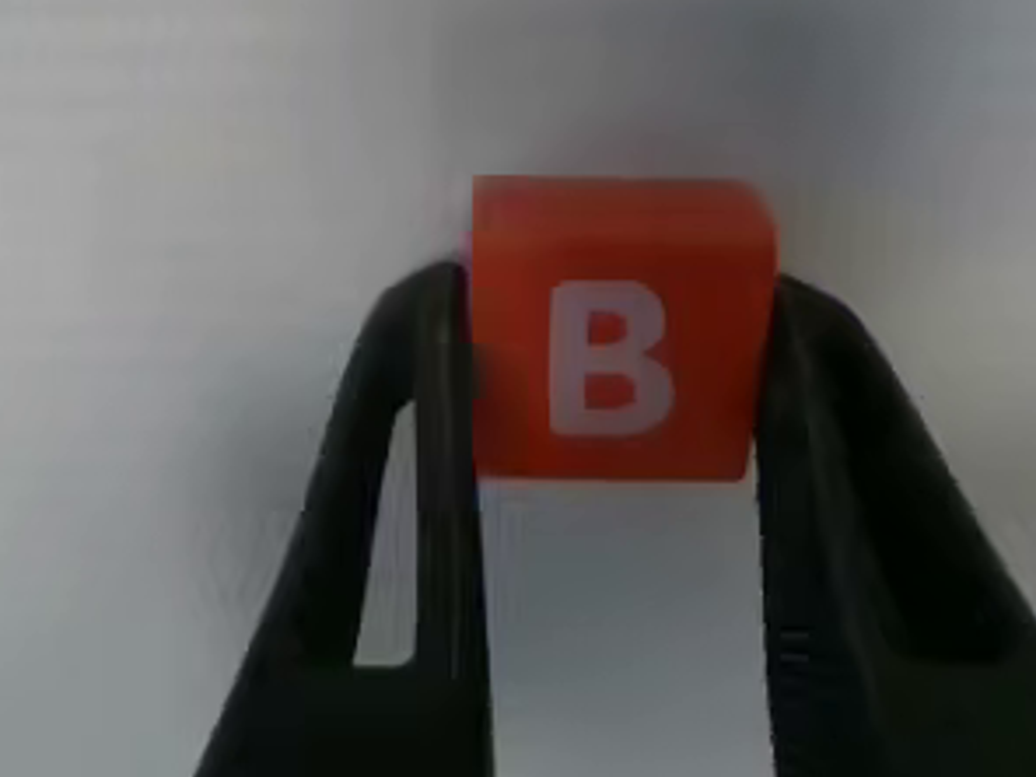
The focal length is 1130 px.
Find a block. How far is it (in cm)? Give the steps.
Position in the image: (617, 267)
Opposite edges: (470, 328), (768, 328)
Size in pixels = 768 - 470 = 298 px
Real size ≈ 2.9 cm
Distance from the camera = focal length · real size / size in pixels = 1130 · 2.9 / 298 = 11.0 cm
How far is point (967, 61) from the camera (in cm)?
11.6
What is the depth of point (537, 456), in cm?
11.9
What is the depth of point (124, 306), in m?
0.13
